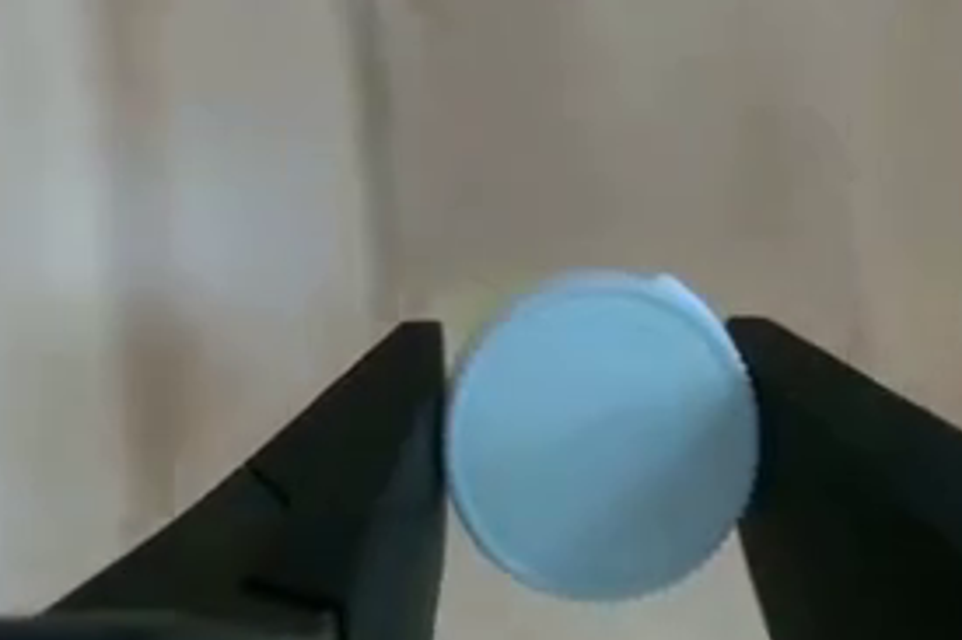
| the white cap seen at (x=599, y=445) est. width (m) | 0.025 |
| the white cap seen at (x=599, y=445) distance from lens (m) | 0.091 |
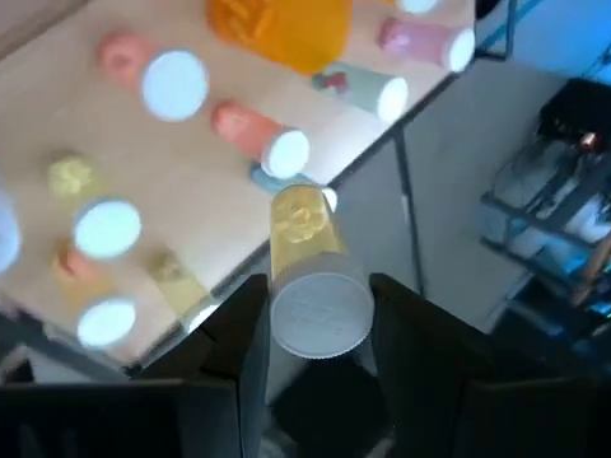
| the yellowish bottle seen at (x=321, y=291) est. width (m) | 0.021 |
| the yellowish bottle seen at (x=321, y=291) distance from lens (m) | 0.094 |
